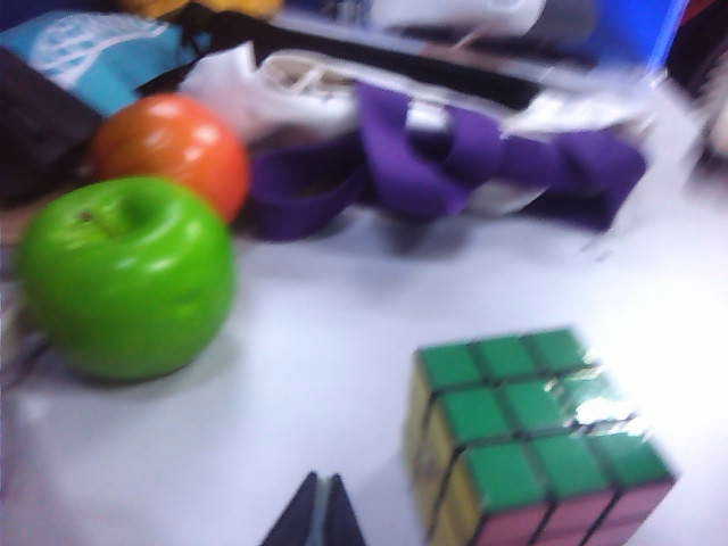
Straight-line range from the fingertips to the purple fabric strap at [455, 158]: 22.6 cm.
